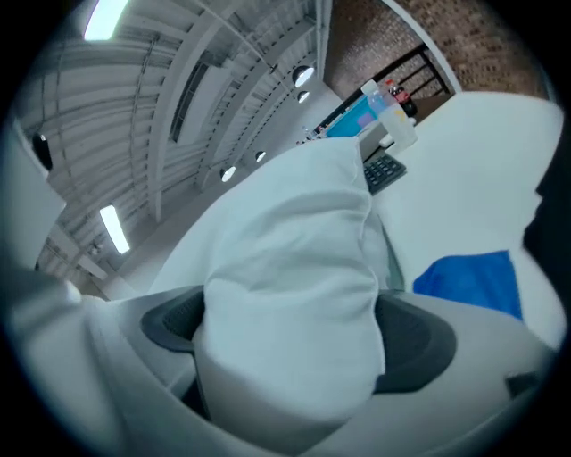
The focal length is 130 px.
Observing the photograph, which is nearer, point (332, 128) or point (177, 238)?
point (332, 128)

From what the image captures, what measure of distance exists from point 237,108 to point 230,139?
5.293 ft

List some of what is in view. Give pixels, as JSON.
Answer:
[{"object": "cushion", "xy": [294, 294]}]

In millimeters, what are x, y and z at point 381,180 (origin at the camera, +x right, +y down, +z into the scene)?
(179, -82, 217)

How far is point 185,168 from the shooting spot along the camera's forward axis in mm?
2991

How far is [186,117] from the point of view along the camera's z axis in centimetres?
147.4

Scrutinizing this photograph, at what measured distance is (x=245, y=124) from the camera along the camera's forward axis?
13.030 feet

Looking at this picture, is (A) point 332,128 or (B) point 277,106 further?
(B) point 277,106

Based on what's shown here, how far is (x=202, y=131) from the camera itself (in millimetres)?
2528

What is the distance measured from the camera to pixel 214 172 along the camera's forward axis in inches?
189.72

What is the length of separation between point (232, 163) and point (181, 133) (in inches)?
146.00

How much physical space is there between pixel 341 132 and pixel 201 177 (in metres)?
4.569

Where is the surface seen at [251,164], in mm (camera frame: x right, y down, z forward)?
(-1615, -2742, 5817)

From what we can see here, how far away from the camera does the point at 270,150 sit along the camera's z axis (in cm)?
530.3

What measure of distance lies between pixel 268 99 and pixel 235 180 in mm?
3424

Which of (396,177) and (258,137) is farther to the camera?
(258,137)

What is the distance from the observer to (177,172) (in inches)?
111.21

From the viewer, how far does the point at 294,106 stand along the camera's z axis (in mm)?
4067
